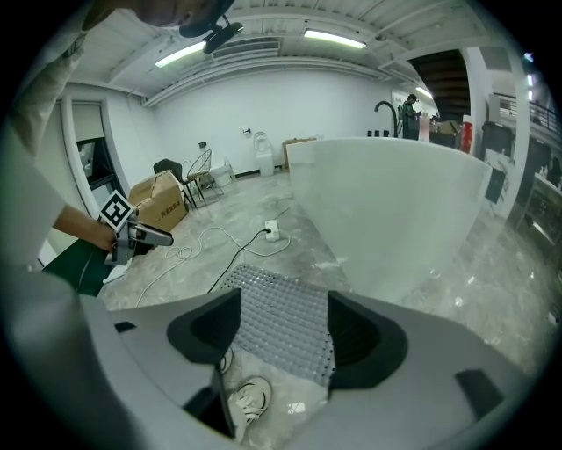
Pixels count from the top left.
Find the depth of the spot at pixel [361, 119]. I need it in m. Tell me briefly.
Roughly 2.88 metres.
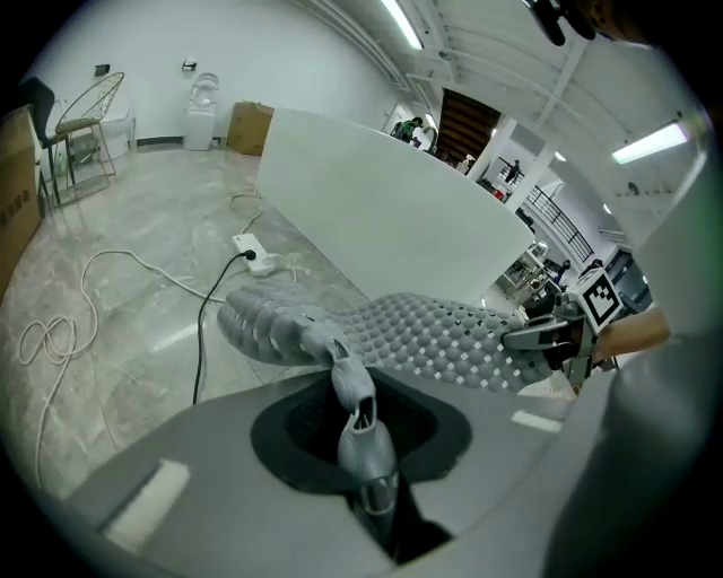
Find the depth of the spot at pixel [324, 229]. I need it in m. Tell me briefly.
Roughly 0.77 metres.
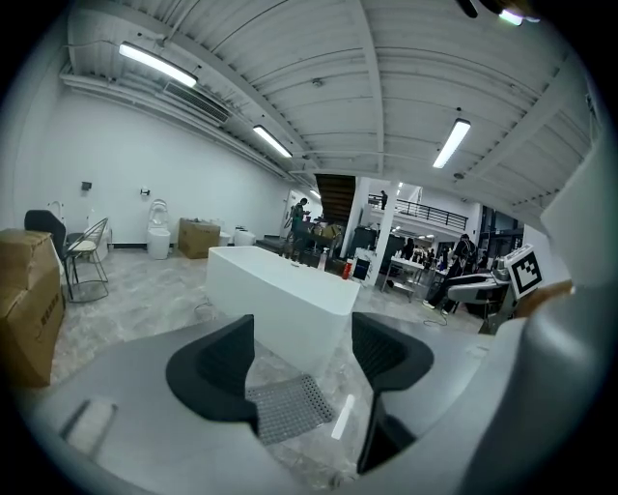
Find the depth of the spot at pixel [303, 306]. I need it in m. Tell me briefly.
Roughly 0.87 metres.
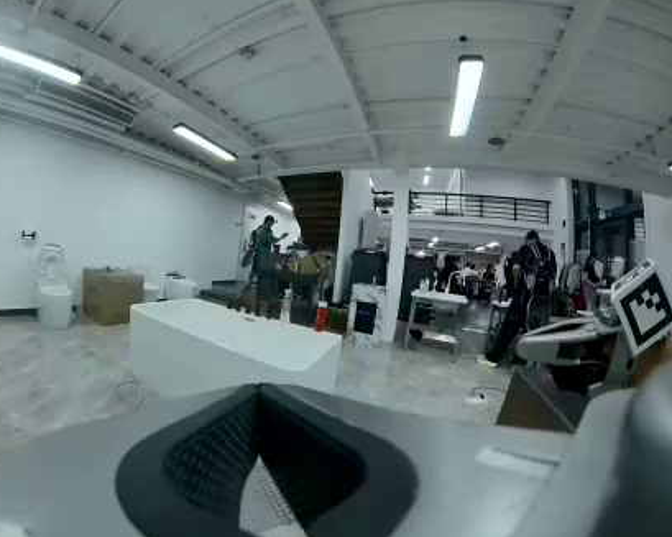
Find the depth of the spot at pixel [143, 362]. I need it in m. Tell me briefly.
Roughly 1.39 metres.
